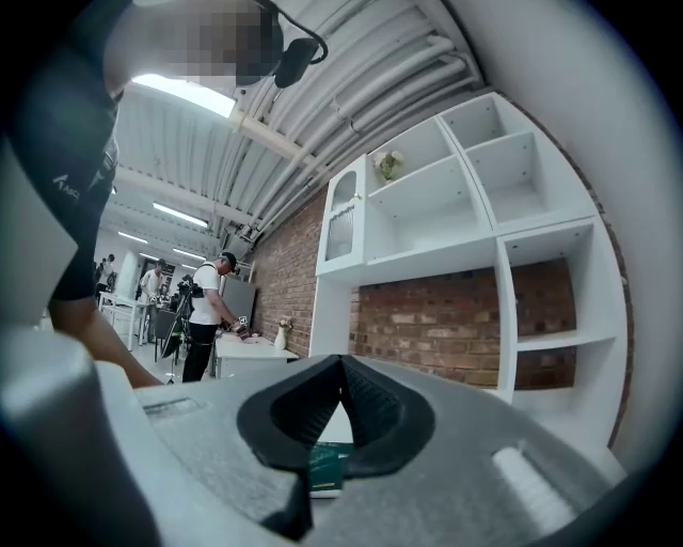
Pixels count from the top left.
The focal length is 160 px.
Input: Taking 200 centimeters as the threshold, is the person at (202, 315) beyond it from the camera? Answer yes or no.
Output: no
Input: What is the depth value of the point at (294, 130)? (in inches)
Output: Maybe 57.6 inches.
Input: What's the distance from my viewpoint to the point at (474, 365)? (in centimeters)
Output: I'd say 46.1 centimeters.
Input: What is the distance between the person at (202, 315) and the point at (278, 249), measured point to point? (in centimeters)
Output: roughly 148.8 centimeters
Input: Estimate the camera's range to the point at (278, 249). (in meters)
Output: Somewhere near 2.434 meters.
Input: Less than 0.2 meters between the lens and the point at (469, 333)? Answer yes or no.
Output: no
